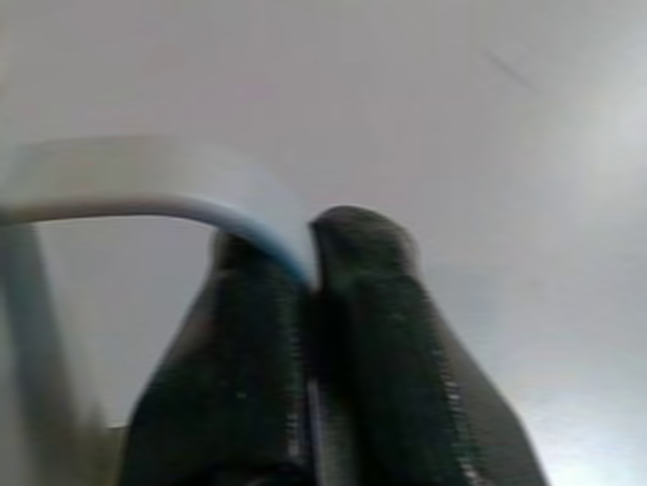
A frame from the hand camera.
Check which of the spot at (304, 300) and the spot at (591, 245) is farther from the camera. spot at (591, 245)
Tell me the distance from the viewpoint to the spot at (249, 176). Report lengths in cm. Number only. 8.4
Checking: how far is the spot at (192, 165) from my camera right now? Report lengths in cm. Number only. 8.2
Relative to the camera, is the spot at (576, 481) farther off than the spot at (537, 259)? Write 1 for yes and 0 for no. 0
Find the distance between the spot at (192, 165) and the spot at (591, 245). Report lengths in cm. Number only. 17.4
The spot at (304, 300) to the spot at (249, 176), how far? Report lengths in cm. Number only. 1.6
